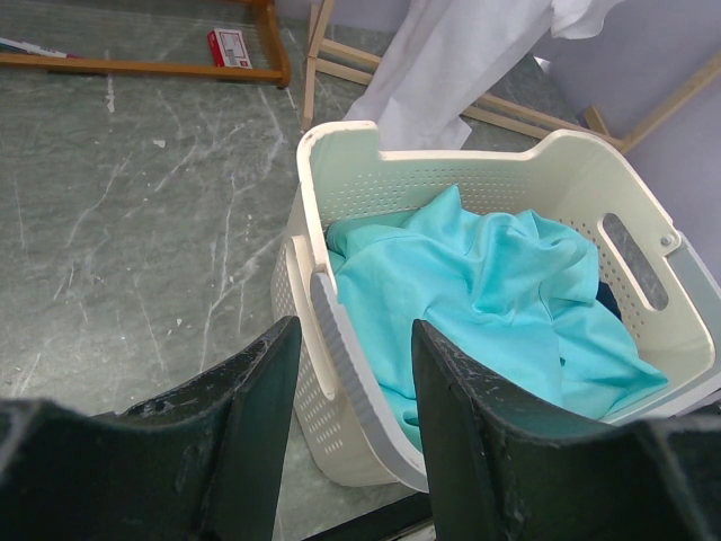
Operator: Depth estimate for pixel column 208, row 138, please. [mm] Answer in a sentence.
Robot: The camera's distance to pixel column 208, row 138 comes out to 529 mm.
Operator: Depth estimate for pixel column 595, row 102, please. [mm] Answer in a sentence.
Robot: The camera's distance to pixel column 595, row 102 comes out to 895 mm.
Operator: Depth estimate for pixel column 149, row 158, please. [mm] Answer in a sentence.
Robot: The camera's distance to pixel column 149, row 158 comes out to 486 mm.
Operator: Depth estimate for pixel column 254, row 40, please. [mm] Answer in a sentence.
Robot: The camera's distance to pixel column 254, row 40 comes out to 643 mm.
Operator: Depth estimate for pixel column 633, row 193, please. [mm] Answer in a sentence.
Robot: The camera's distance to pixel column 633, row 193 comes out to 450 mm.
